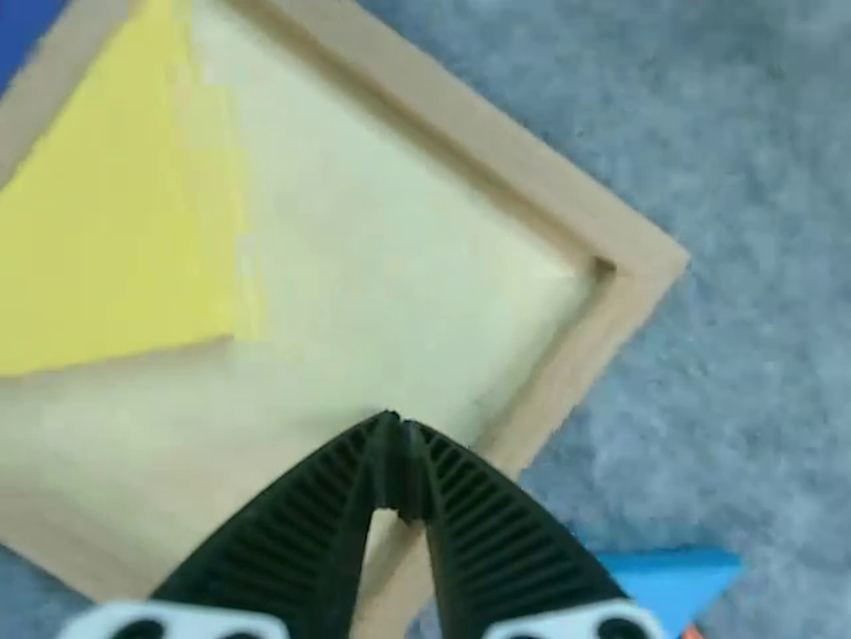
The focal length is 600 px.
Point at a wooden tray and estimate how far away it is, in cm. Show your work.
Position in the image: (456, 280)
Edges: (94, 596), (471, 92)
Span in pixels = sqrt((471 - 94)^2 + (596 - 92)^2) = 629 px
Actual span ≈ 12.0 cm
Distance from the camera = focal length * actual span / span in pixels = 600 * 12.0 / 629 = 11.4 cm
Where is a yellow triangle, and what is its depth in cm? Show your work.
Position in the image: (116, 249)
Edges: (119, 32), (119, 354)
Span in pixels = 354 - 32 = 322 px
Actual span ≈ 5.8 cm
Distance from the camera = focal length * actual span / span in pixels = 600 * 5.8 / 322 = 10.8 cm
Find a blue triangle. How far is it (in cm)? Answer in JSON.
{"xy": [674, 585], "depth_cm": 11.5}
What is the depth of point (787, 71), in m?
0.11
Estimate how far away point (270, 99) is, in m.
0.11
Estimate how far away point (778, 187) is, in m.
0.12
